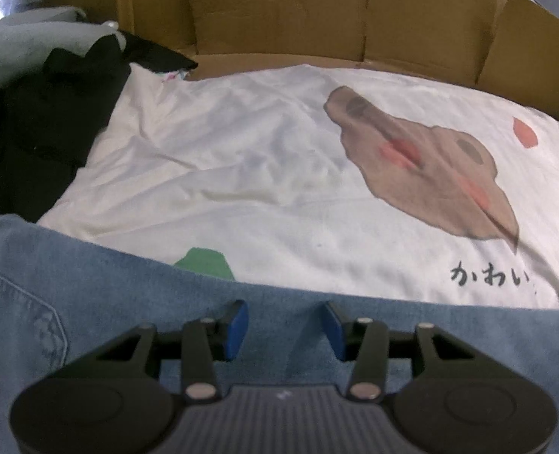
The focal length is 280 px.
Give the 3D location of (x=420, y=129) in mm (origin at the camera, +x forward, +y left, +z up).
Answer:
(250, -143, 102)

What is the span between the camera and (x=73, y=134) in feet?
0.671

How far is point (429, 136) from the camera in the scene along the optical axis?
0.243m

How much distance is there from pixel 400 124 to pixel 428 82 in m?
0.153

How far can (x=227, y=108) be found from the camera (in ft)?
0.888

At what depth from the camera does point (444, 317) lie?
0.139 metres

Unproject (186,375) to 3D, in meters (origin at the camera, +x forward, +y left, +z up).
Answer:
(0.063, 0.024, -0.038)

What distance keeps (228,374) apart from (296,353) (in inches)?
1.48

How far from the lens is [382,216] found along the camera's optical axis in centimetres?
19.1

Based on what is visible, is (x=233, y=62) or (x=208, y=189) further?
(x=233, y=62)

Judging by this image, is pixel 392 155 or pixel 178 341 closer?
pixel 178 341

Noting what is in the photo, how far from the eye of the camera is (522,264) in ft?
0.534

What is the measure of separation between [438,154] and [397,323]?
175 millimetres

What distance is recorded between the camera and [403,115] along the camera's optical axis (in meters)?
0.264

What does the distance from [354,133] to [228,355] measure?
0.708 feet

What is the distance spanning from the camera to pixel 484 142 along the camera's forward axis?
245 mm

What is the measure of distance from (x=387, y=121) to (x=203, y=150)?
0.174m

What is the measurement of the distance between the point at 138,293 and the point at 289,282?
0.090m

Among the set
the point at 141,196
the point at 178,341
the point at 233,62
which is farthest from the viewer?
the point at 233,62

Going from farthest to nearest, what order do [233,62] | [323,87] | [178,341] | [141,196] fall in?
1. [233,62]
2. [323,87]
3. [141,196]
4. [178,341]

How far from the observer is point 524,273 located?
158 millimetres

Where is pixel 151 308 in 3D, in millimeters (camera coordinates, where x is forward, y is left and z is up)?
(142, 73, -45)

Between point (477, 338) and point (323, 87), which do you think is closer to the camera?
point (477, 338)
